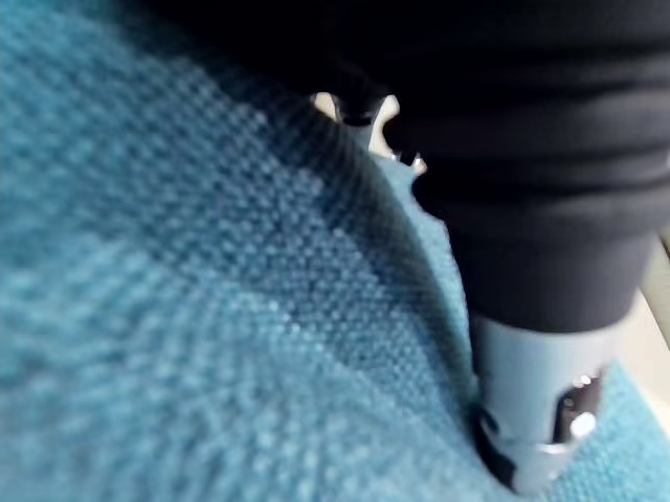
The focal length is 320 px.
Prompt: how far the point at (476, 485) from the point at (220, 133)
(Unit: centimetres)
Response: Looks like 10 centimetres.

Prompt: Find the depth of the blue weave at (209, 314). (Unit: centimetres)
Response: 6 centimetres from the camera.

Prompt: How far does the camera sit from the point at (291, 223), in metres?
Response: Around 0.07 metres.

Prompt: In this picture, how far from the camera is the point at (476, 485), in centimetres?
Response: The depth is 7 centimetres.

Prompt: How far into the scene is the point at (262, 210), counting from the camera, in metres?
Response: Somewhere near 0.07 metres.

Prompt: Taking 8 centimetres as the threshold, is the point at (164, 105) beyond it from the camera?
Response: no

